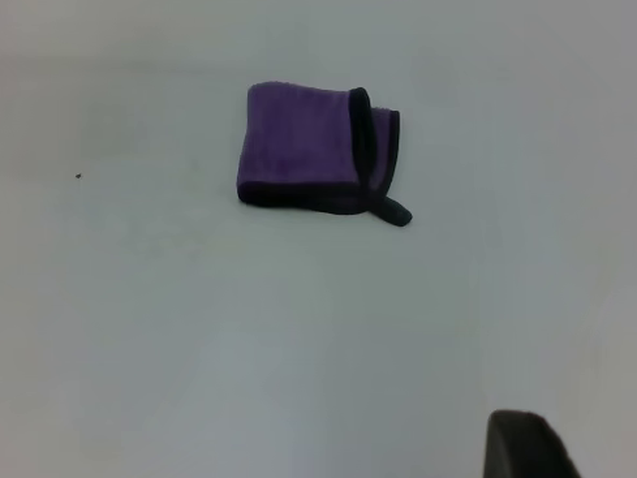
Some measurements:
How far does the camera sit from the spot at pixel column 586, row 50? Report lengths in mm.
693
If I'm looking through this camera, how far away is the spot at pixel column 491, row 21? Report lengths in mm.
708
the spot at pixel column 502, row 228 or the spot at pixel column 81, row 446 nearer to camera
spot at pixel column 81, row 446
For this photo, is the spot at pixel column 528, row 216 or the spot at pixel column 580, row 0 closer to the camera?
spot at pixel column 528, row 216
